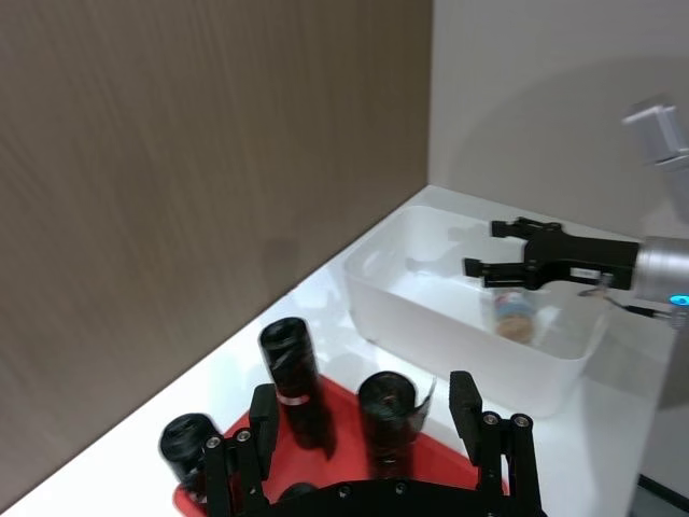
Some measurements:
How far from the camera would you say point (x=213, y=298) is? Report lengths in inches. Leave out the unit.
22.7
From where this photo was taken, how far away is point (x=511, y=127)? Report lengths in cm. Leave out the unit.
77.4
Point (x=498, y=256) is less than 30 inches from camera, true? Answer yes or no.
yes
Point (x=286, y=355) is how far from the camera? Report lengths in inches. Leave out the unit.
14.8
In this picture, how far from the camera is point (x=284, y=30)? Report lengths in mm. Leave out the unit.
524
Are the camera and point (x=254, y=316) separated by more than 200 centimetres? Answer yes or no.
no
